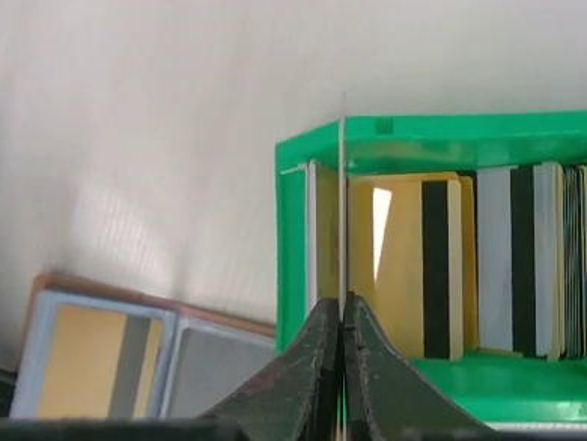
Work out how far the green tray at (494, 383) is from the camera's viewpoint. 24.0 cm.
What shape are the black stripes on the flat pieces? Long, narrow rectangles
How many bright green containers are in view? There is one bright green container.
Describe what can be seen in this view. A bright green container on a pale surface holds flat gold and grey pieces with black stripes. Part of another container with gold and grey pieces shows at the lower left. Dark gripper parts and a thin upright strip are in front, near the bottom middle.
Checking: how far is pixel (462, 404) from my camera right now? 22.8 cm.
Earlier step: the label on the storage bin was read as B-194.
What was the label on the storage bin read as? B-194
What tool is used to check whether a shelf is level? A spirit level
